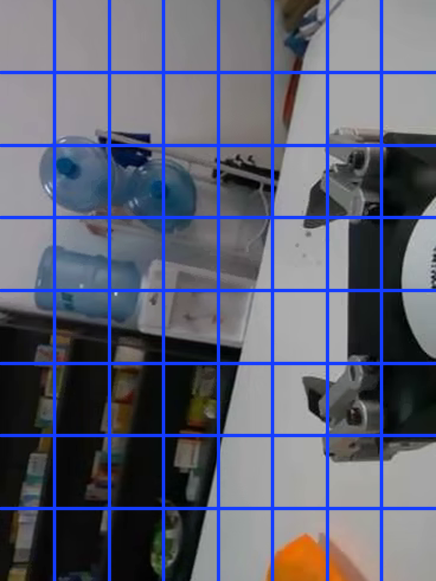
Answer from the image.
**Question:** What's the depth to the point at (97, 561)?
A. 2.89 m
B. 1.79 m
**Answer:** B

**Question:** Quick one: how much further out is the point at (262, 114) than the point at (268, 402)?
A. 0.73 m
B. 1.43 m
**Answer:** B

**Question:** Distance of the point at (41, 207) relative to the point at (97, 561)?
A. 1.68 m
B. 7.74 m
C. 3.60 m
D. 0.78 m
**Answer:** A

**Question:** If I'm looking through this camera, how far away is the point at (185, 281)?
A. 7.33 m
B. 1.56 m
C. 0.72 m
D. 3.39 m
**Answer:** B

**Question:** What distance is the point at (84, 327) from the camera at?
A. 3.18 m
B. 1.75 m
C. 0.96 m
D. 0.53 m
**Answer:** B

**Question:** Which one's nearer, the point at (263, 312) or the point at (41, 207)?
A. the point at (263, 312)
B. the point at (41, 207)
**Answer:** A

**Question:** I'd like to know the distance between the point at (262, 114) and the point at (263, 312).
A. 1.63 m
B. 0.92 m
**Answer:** A

